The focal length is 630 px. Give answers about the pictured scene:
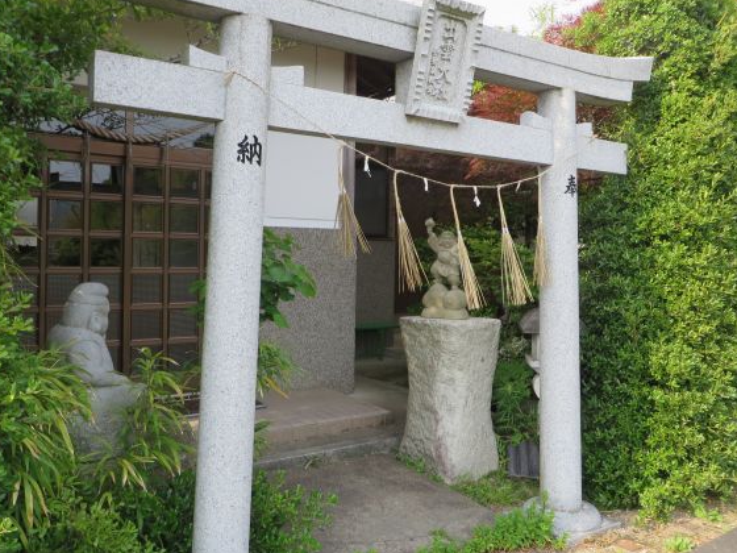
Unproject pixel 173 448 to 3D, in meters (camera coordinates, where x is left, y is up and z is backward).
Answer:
(1.18, -1.03, -3.84)

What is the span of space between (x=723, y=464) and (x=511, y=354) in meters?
2.18

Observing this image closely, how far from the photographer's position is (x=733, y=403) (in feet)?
17.1

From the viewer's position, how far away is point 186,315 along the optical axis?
6.47m

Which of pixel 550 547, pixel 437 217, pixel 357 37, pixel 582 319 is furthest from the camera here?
pixel 437 217

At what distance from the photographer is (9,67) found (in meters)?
2.54

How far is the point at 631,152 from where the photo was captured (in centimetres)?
531

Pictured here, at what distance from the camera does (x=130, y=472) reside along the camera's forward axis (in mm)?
3535

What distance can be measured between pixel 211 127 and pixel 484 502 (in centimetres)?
447

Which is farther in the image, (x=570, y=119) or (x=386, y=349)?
(x=386, y=349)

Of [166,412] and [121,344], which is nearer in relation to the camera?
[166,412]

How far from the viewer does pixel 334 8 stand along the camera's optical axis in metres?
3.66

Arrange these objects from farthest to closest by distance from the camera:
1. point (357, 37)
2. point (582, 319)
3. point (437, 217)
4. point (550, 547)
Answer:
point (437, 217)
point (582, 319)
point (550, 547)
point (357, 37)

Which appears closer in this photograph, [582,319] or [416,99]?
[416,99]

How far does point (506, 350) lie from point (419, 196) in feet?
17.6

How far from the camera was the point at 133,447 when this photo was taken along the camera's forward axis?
374 centimetres

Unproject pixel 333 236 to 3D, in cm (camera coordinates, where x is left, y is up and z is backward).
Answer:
(41, 47, -742)

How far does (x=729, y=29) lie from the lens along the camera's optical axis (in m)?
5.27

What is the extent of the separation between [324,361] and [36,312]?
10.3 feet

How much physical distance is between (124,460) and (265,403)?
2.98 metres

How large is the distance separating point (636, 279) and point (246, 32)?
366cm

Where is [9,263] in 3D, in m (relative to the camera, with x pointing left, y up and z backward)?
(1.88, 0.07, -3.30)

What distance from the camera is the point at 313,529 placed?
14.6ft
